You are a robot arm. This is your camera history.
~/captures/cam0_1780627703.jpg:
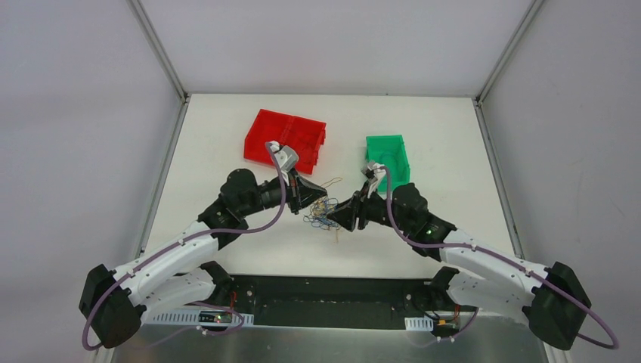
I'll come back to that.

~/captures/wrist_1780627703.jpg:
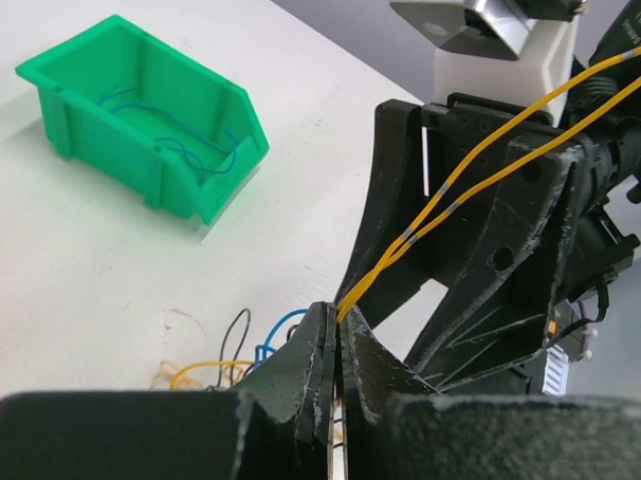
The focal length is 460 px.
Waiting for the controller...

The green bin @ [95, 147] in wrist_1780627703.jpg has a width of 13.1 centimeters.
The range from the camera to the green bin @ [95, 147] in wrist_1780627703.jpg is 39.1 centimeters.
